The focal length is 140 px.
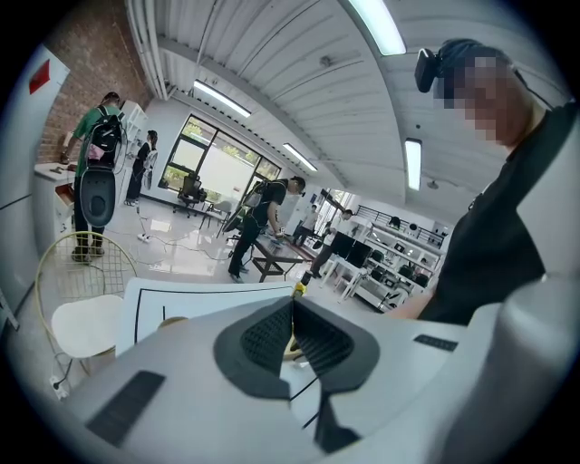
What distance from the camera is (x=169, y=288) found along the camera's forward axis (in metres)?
0.35

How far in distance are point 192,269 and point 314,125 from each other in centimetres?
311.2

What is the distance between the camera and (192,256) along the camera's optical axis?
1769 mm

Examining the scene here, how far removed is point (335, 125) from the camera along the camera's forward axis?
194.4 cm

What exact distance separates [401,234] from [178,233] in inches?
182.26

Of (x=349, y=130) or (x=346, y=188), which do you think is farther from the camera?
(x=346, y=188)

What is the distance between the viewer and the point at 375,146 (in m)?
1.93

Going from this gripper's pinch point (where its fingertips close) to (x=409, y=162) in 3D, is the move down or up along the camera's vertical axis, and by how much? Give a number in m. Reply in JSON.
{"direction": "up", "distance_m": 0.982}

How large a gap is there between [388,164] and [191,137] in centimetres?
474.5

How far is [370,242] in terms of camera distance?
3.21m

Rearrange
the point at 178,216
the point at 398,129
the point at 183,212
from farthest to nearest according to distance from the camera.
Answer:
1. the point at 183,212
2. the point at 178,216
3. the point at 398,129

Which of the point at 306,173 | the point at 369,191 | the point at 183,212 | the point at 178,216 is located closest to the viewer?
the point at 178,216

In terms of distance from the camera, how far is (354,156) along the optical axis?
8.383 ft

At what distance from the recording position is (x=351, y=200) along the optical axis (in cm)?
430.7

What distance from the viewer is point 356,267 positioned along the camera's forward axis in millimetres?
2481

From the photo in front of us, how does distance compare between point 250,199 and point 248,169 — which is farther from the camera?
point 248,169

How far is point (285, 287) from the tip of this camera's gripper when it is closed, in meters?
0.69

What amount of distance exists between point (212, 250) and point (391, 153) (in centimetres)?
354.0

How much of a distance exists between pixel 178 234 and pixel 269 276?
179.9 cm

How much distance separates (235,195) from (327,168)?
293.1 cm

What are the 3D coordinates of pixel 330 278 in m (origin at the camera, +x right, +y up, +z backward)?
(1.035, -1.276, -3.454)

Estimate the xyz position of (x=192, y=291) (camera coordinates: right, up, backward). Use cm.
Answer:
(-35.1, -21.6, -40.2)

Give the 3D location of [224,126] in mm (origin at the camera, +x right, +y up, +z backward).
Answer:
(-1850, 2888, -3011)

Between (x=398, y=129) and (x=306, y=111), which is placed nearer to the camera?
(x=398, y=129)

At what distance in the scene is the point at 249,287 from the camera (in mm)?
593

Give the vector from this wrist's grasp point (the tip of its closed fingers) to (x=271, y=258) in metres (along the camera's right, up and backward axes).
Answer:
(-0.230, -0.259, -1.387)

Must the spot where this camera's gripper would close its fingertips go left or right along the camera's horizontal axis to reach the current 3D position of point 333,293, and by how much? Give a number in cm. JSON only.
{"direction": "right", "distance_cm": 88.7}
